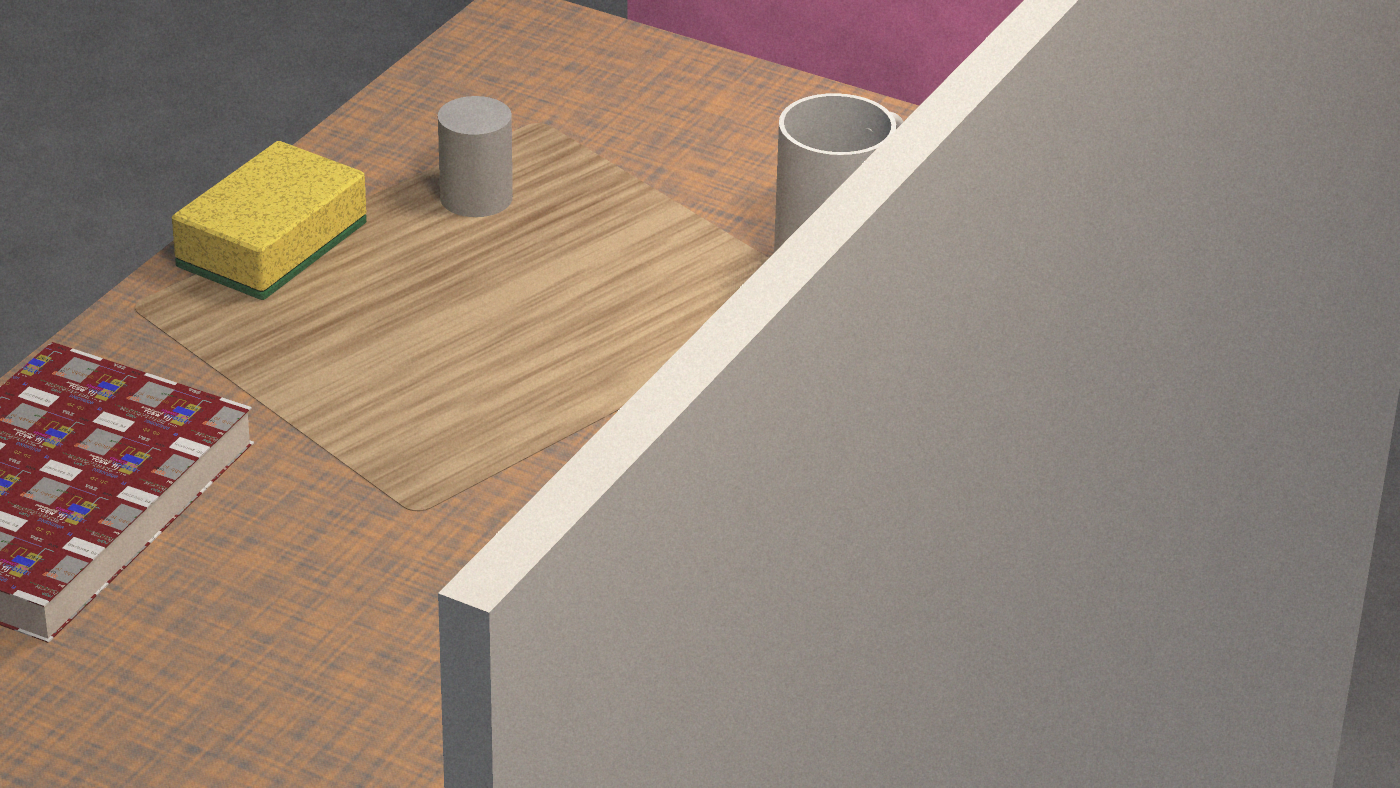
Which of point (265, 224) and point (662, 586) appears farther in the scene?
point (265, 224)

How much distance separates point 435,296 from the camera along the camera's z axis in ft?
7.09

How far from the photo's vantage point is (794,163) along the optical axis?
82.87 inches

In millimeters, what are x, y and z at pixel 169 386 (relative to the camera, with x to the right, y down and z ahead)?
(-311, -4, 2035)

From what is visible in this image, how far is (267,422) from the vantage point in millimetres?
2052

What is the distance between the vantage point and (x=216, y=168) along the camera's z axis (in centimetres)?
348.5

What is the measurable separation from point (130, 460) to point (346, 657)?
0.19 meters

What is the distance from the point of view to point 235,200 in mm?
2174

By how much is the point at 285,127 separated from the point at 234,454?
1568mm

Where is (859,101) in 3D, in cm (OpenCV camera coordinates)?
(9.8, -18.0, 214.1)

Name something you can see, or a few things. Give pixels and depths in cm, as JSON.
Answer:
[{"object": "cylinder", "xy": [475, 156], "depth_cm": 220.8}]

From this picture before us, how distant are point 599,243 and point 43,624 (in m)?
0.49

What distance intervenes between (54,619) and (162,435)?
0.15 metres

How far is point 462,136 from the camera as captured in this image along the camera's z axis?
220.0cm

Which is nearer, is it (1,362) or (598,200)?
(598,200)

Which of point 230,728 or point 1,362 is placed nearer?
point 230,728

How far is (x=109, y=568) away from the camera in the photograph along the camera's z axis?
192.6cm

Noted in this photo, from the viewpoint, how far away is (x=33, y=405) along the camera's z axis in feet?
6.62
